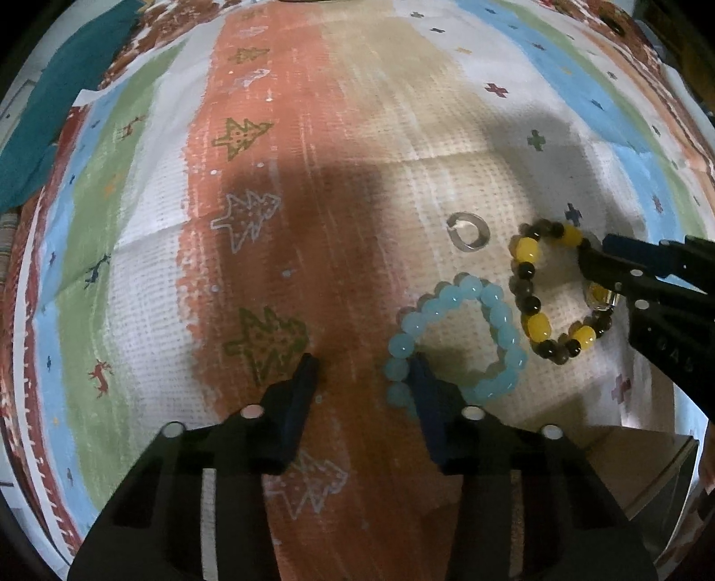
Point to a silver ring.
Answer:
[485,233]

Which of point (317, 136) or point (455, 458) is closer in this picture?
point (455, 458)

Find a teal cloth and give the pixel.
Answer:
(53, 89)

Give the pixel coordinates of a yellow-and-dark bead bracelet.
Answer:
[527, 250]

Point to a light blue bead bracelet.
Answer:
[496,309]

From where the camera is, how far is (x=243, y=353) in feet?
0.384

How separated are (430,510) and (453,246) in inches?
5.19

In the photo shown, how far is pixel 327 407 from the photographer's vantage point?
0.111 m

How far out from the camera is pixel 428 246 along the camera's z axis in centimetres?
12.8

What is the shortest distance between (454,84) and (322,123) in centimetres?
10.5

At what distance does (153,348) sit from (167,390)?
25 millimetres

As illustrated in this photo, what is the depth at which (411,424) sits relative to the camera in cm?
11.1

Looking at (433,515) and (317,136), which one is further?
(317,136)

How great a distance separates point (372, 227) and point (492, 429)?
0.335ft

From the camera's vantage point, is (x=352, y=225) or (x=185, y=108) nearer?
(x=352, y=225)

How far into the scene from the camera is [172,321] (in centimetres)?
12.0

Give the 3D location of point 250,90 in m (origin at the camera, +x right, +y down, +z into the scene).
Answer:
(-0.087, -0.159, 0.156)

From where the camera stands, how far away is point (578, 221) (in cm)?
12.7

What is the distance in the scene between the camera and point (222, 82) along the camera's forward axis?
162 mm

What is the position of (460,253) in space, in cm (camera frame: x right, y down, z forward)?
(4.7, -2.0, 12.7)

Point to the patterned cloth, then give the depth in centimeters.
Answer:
[358,134], 14.3 centimeters

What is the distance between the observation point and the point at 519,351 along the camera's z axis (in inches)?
4.56
